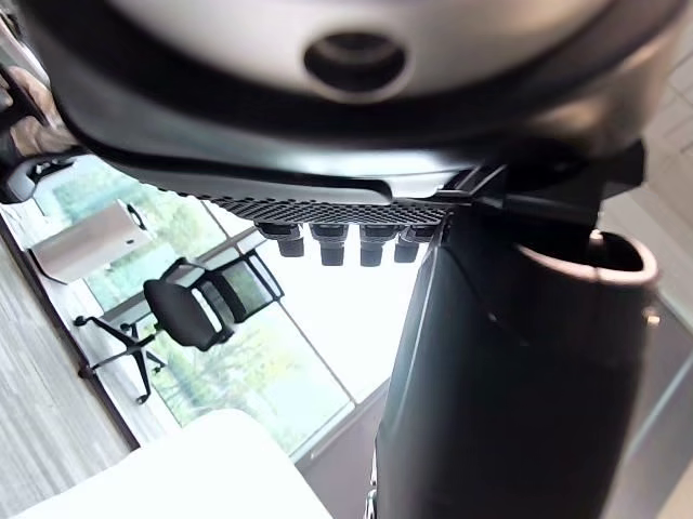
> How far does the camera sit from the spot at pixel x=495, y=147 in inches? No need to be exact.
2
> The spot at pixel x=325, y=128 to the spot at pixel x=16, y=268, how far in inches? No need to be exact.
88
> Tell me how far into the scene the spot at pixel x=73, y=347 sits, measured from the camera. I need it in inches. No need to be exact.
59
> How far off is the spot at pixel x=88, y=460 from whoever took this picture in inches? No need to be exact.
45
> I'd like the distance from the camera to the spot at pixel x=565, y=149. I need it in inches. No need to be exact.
2
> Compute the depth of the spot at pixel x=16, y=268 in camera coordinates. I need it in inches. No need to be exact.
60
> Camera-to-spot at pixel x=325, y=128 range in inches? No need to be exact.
2
